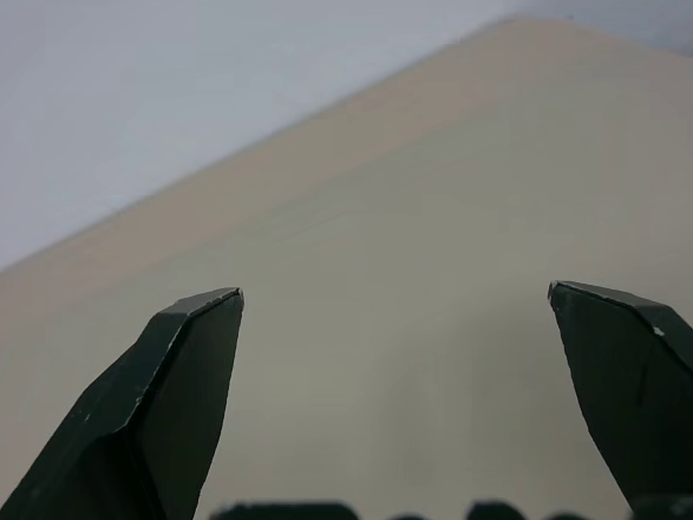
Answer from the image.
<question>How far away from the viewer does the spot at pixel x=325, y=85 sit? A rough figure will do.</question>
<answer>Depth: 49 cm.</answer>
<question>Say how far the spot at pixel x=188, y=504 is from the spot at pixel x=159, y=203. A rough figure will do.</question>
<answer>Roughly 50 cm in a straight line.</answer>
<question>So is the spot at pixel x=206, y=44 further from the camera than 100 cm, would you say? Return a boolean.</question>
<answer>False</answer>
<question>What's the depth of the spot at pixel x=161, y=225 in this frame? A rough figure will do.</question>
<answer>About 48 cm from the camera.</answer>
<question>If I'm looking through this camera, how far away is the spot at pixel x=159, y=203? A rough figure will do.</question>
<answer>Depth: 52 cm.</answer>
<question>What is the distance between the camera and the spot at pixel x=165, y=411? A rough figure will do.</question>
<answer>I'd say 6 cm.</answer>
